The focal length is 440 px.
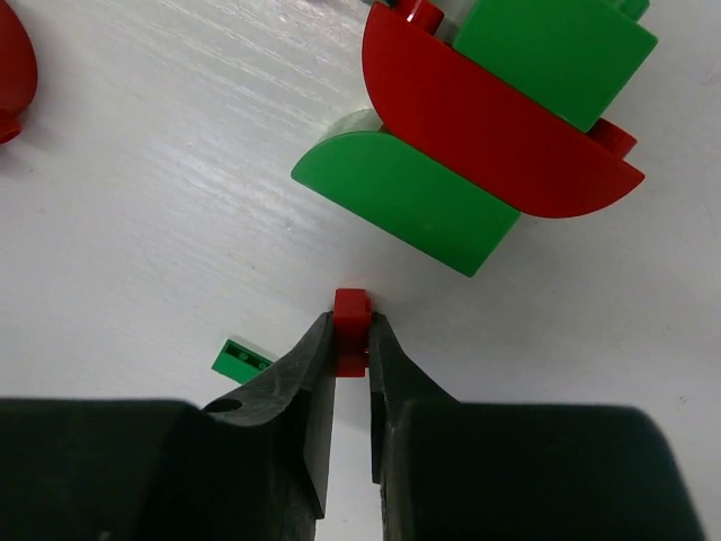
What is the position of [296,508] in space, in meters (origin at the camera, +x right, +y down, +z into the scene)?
(-0.012, 0.040, 0.073)

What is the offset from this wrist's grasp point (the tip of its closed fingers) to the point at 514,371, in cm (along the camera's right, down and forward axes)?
(5.6, 1.7, 0.5)

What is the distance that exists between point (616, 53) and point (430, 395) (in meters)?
0.070

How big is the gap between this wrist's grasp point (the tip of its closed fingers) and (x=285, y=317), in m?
0.024

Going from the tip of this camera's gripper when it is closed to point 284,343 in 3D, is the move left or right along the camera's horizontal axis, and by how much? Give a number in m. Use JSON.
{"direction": "left", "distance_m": 0.025}

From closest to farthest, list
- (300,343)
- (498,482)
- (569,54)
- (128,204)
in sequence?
(498,482)
(569,54)
(300,343)
(128,204)

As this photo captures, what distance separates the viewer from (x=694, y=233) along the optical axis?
125mm

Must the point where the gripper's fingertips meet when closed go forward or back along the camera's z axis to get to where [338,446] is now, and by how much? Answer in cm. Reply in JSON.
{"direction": "forward", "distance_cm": 3.3}

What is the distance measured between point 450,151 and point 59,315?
156 millimetres

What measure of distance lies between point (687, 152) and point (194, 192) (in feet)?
0.453

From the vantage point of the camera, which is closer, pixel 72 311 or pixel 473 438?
pixel 473 438

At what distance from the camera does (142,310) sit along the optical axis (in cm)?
15.8

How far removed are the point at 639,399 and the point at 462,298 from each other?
3.01 inches

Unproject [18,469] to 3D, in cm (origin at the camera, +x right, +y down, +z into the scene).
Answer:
(-2.5, 1.4, 3.1)

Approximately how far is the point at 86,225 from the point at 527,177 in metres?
0.136

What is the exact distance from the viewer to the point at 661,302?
0.446 ft

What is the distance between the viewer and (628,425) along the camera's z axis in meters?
0.033

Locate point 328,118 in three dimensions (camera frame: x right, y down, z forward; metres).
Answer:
(-0.011, -0.040, 0.119)

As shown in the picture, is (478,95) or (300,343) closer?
(478,95)

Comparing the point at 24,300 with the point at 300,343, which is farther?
the point at 24,300

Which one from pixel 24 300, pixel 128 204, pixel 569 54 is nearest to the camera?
pixel 569 54

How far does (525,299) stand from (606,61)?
0.254ft

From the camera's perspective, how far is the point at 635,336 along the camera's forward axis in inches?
5.62

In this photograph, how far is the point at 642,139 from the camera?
11.4 cm

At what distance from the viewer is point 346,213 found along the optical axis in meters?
0.132

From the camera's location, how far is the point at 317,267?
142mm

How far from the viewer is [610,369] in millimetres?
150
